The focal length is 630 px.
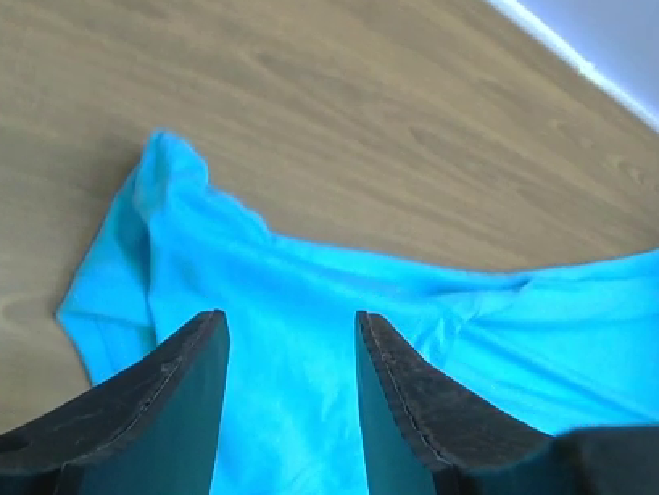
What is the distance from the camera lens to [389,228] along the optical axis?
1.304 ft

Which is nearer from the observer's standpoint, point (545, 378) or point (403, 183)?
point (403, 183)

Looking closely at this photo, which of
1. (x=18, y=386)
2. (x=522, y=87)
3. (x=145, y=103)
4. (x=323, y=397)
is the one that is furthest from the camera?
(x=522, y=87)

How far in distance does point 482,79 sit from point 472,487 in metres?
0.470

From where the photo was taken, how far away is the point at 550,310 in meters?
0.468

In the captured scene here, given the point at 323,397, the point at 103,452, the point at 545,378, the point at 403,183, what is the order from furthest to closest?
the point at 545,378
the point at 403,183
the point at 323,397
the point at 103,452

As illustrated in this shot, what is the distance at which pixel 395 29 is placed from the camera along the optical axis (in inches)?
16.86

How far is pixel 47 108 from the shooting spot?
283 millimetres

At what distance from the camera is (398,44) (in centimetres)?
42.8

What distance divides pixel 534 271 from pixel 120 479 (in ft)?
1.452

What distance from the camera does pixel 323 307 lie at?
33.5 centimetres

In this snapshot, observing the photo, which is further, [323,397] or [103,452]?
[323,397]

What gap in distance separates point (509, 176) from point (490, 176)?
23 millimetres

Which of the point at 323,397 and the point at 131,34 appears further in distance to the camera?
the point at 323,397

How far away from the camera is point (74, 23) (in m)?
0.296

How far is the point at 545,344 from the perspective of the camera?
1.533 feet

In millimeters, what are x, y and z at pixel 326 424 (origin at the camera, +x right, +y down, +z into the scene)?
(-2, 95, 336)

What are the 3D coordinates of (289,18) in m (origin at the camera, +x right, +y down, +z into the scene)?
(-0.024, -0.136, 0.374)

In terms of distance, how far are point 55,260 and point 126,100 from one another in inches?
3.38

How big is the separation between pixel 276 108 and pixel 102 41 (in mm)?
100

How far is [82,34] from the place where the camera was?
298 millimetres

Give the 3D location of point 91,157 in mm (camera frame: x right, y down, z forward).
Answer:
(-111, -42, 292)
